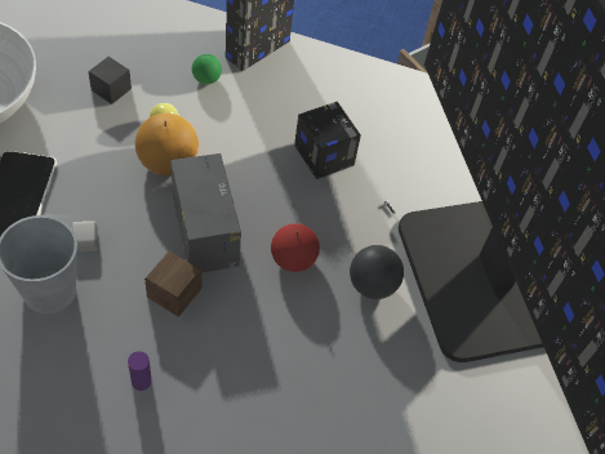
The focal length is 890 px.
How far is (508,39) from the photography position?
0.948 meters

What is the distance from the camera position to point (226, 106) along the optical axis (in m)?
1.256

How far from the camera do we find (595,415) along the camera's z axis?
88.6 cm

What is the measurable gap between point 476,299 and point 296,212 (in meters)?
0.259

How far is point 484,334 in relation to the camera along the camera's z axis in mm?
1076

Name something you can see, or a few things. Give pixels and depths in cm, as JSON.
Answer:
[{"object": "phone", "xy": [12, 195], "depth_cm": 113.0}, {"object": "ball", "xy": [207, 69], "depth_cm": 124.2}, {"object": "box", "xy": [327, 139], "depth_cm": 115.2}]

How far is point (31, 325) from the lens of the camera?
1041mm

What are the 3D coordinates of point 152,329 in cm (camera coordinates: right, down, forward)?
(-17.7, 12.2, 105.2)

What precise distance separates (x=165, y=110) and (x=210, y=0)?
1611 mm

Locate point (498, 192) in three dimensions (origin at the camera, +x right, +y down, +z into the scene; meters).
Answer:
(0.229, -0.040, 1.031)

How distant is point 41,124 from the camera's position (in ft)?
3.965

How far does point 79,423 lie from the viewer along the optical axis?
3.217 ft

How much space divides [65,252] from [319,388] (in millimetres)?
338

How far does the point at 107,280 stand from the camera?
3.555ft

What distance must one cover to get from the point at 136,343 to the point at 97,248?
5.52 inches
